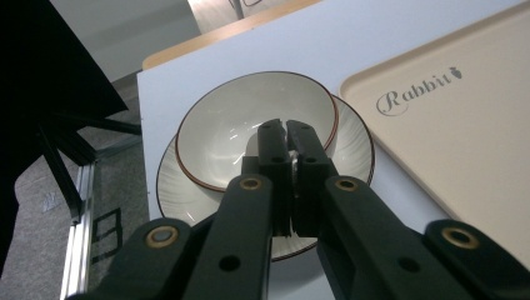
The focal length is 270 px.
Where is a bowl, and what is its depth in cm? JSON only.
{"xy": [264, 96], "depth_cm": 23.0}
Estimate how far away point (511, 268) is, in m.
0.053
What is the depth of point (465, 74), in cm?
27.7
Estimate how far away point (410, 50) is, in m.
0.304
